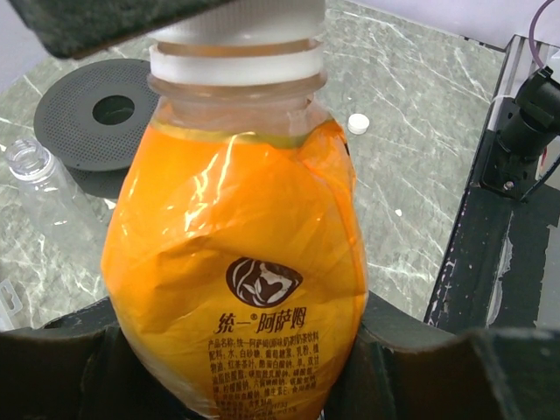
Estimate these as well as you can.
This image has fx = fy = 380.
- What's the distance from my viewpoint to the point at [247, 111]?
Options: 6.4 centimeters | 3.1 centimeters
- 6.4 centimeters
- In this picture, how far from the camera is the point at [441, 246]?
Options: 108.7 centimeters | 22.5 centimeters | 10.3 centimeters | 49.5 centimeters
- 49.5 centimeters
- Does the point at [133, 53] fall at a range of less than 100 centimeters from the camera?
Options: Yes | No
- Yes
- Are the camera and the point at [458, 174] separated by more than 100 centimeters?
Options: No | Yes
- No
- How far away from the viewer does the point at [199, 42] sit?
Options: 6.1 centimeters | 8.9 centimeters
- 6.1 centimeters
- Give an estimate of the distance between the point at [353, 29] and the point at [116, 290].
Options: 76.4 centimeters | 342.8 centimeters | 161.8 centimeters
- 76.4 centimeters
